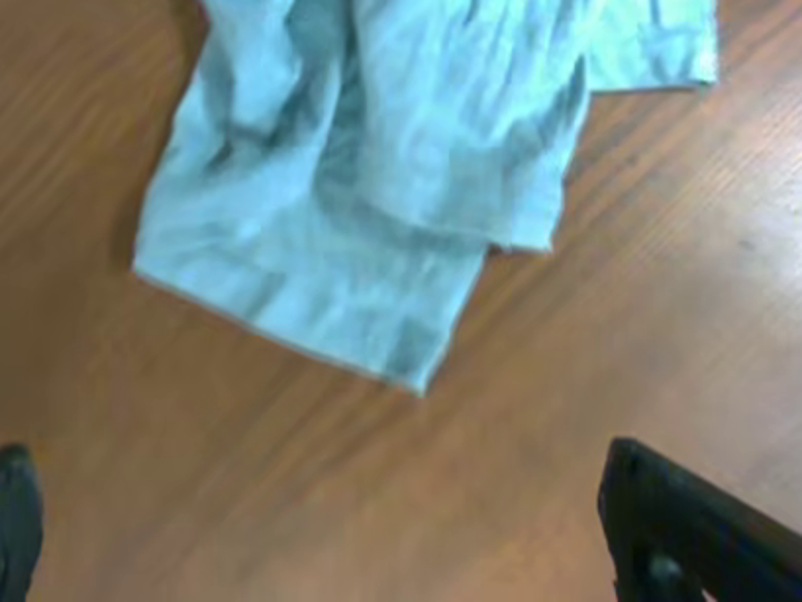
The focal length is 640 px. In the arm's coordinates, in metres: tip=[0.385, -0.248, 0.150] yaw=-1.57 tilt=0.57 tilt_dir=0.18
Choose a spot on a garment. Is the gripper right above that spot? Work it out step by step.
Garment: pixel (381, 151)
Where the gripper would land: (367, 379)
Offset right in the picture ≈ 0.006 m
Offset up in the picture ≈ 0.086 m
Picture right, in the arm's axes = (cos(yaw), sin(yaw)) = (cos(-1.57), sin(-1.57)) = (0.001, -1.000)
Picture up, in the arm's axes = (-sin(yaw), cos(yaw)) = (1.000, 0.001)
Move = offset right * picture right + offset up * picture up = 0.006 * (0.001, -1.000) + 0.086 * (1.000, 0.001) = (0.086, -0.006) m
New position = tip + move = (0.385, -0.248) + (0.086, -0.006) = (0.471, -0.254) m
Distance to move = sqrt(0.086^2 + (-0.006)^2) = 0.086 m
Lined up (within 0.02 m)? 0.086 >= 0.02, so no
